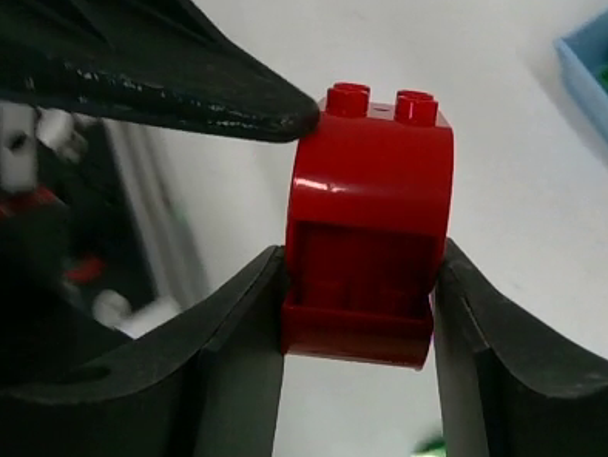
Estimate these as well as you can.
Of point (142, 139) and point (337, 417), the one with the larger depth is point (142, 139).
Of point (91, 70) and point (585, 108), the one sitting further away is point (585, 108).
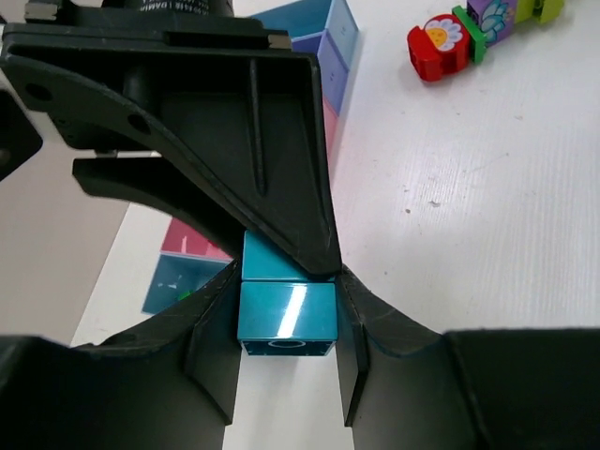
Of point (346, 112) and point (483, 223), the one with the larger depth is point (346, 112).
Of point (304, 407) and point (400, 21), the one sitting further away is point (400, 21).
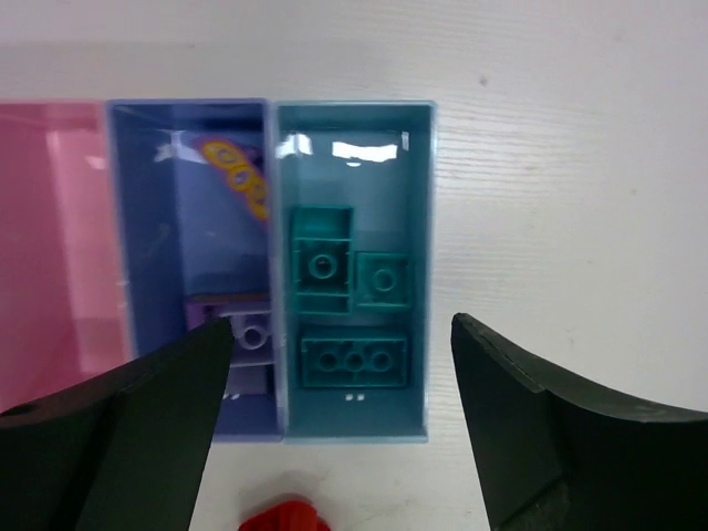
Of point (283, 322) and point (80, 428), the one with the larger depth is point (283, 322).
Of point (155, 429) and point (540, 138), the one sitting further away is point (540, 138).
